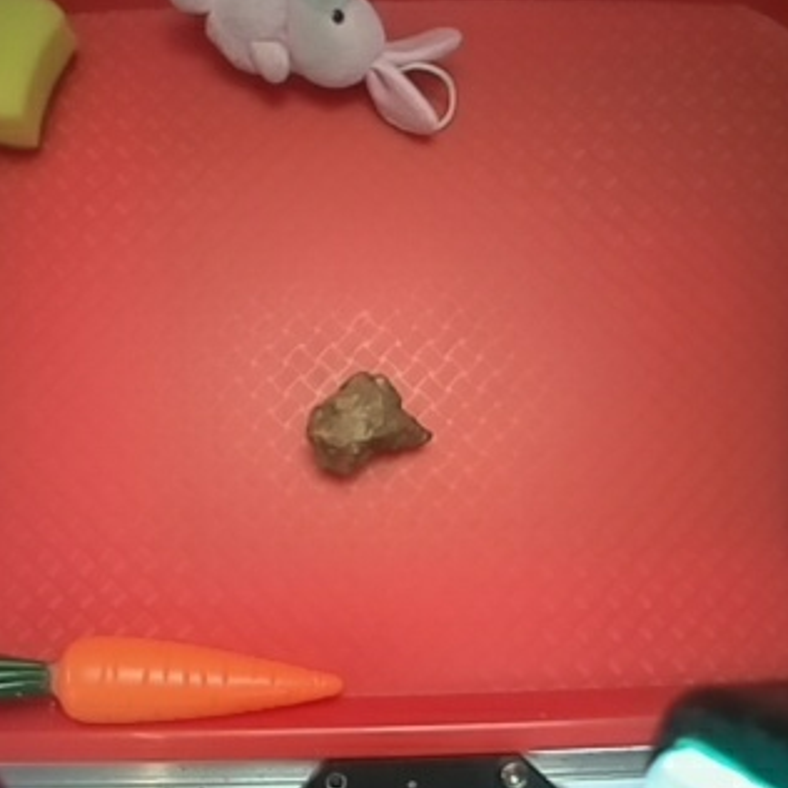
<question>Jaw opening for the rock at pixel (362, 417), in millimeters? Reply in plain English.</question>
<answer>Measured across, the rock at pixel (362, 417) comes to 37 mm.</answer>
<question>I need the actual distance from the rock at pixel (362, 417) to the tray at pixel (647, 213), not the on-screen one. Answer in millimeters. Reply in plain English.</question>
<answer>The distance from the rock at pixel (362, 417) to the tray at pixel (647, 213) is 141 mm.</answer>
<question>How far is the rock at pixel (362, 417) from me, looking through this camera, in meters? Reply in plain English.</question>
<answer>Seen from the camera, the rock at pixel (362, 417) lies at a depth of 0.296 m.</answer>
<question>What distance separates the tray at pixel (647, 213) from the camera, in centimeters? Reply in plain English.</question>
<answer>The z-distance from the camera to the tray at pixel (647, 213) is 31.8 cm.</answer>
